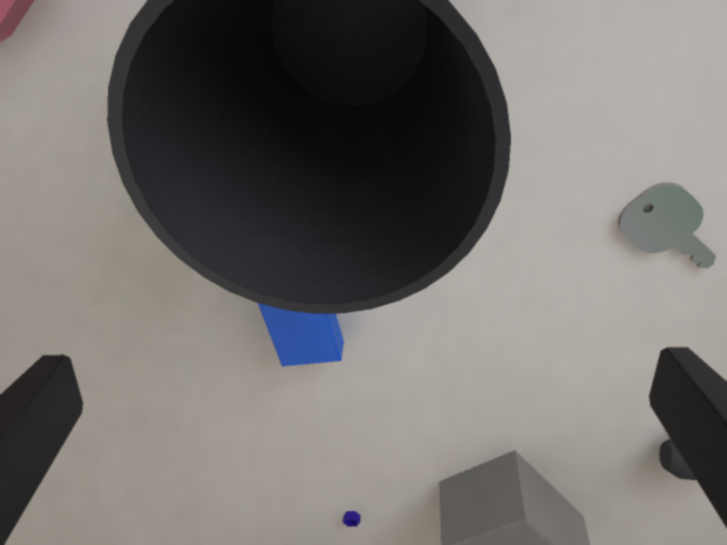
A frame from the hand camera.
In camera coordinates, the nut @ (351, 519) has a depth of 373 mm.
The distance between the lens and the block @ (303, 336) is 273 mm.
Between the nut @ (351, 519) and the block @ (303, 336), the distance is 159 mm.
